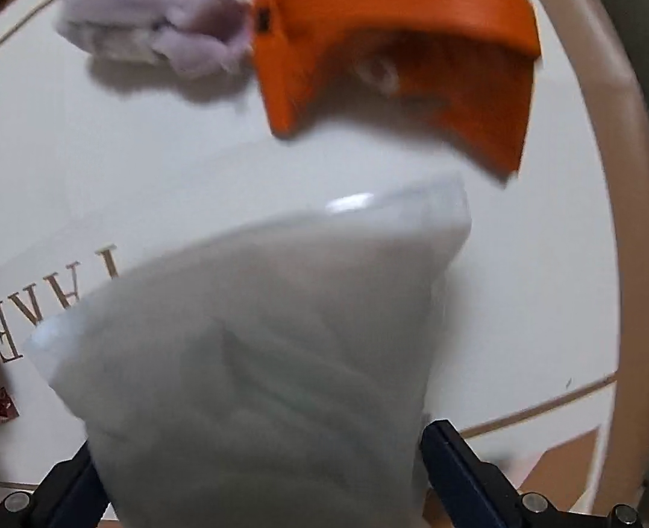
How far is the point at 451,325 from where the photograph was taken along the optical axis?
12.4cm

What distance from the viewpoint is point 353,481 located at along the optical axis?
85mm

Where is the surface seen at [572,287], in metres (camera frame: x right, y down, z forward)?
(0.097, 0.005, 0.121)

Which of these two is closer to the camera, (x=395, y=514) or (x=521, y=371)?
(x=395, y=514)

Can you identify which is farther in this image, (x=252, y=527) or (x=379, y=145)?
(x=379, y=145)

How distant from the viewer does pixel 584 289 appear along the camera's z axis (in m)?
0.121

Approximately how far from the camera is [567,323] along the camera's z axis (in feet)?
0.401

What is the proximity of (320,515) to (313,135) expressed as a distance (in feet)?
0.377

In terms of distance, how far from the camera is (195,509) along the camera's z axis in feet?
0.258

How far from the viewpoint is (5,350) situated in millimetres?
134

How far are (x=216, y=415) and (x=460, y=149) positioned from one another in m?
0.112

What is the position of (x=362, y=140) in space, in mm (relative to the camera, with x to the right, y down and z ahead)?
(13, -41, 118)

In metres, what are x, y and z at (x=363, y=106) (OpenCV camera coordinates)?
(0.014, -0.053, 0.117)

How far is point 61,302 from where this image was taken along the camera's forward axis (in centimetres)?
12.9

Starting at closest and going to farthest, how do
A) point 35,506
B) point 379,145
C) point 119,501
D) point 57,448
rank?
point 35,506, point 119,501, point 379,145, point 57,448

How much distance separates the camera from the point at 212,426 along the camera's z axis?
0.275ft

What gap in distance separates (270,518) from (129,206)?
11.6cm

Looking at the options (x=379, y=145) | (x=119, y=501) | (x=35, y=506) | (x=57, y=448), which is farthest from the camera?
(x=57, y=448)

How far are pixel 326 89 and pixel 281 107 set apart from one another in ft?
0.057

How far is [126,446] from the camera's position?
0.079 meters

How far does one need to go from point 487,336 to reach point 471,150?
0.065 metres

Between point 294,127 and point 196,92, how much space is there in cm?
3.8

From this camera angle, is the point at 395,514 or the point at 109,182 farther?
the point at 109,182
